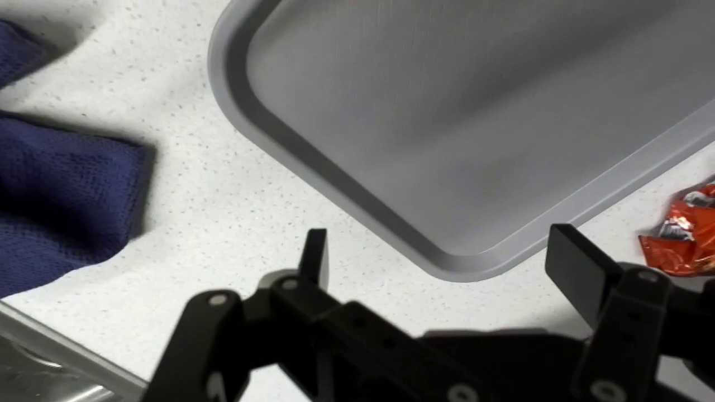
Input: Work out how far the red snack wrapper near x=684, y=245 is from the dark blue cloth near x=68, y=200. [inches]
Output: 20
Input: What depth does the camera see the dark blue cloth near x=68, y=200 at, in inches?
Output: 12
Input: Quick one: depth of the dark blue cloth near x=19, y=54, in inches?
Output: 9
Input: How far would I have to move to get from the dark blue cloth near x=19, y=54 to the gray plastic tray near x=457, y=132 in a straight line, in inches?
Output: 11
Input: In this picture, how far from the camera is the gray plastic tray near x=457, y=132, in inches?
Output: 12
